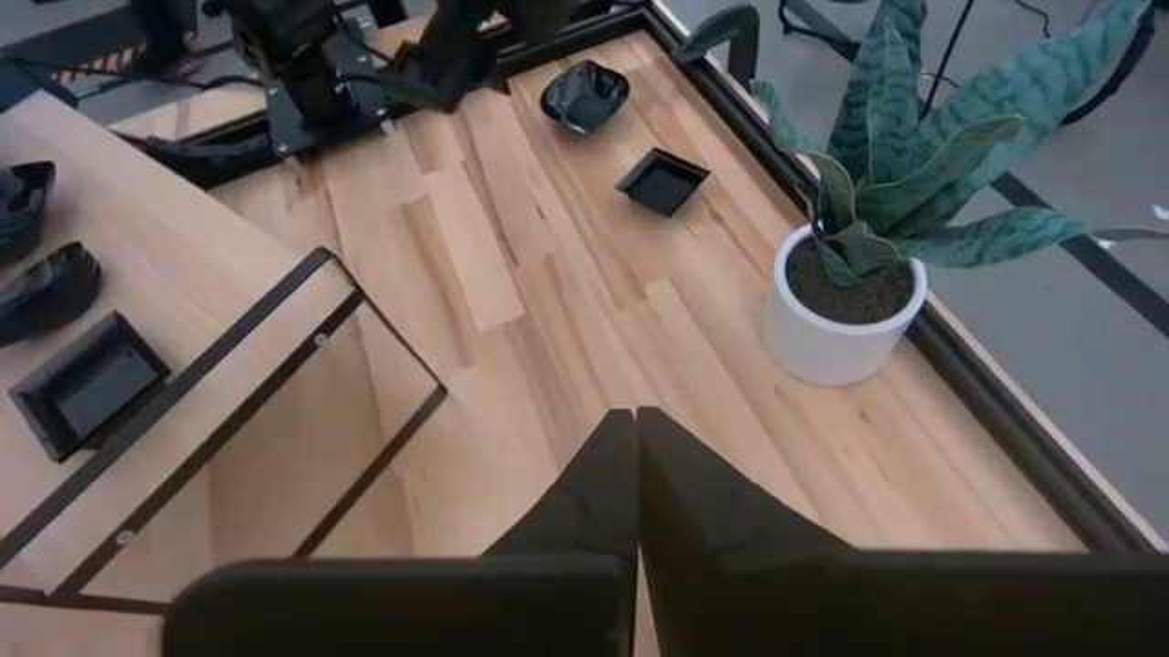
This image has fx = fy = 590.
**Question:** Which side of the image, right or left, is farther from the potted plant?
**Answer:** left

**Question:** If the goal is to get the potted plant nearer the photo's vertical midline, should I tap its right or left side?
**Answer:** right

